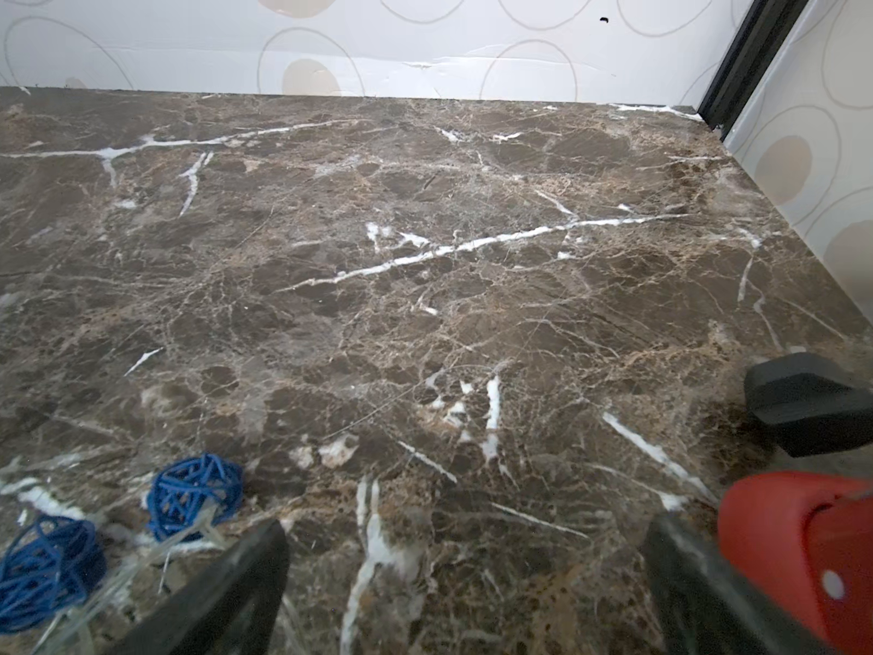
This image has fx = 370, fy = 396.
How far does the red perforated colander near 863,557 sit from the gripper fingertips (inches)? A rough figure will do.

4 inches.

